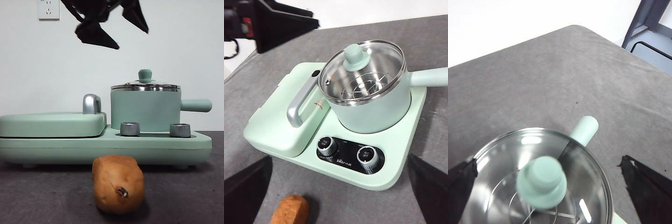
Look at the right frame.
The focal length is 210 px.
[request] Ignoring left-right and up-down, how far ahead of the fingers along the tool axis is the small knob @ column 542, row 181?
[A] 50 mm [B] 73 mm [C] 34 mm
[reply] A
